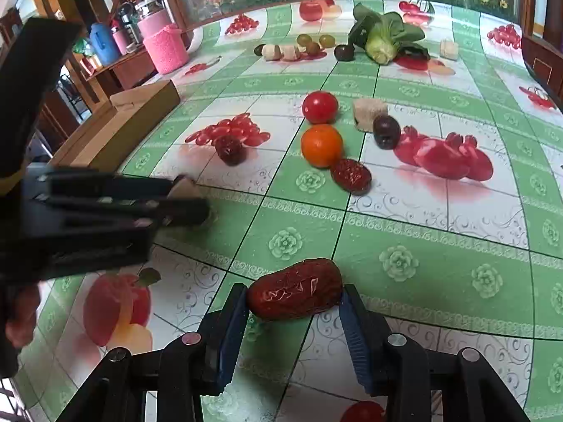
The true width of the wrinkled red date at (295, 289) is 2.4 cm.
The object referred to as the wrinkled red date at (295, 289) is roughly 4.4 cm long.
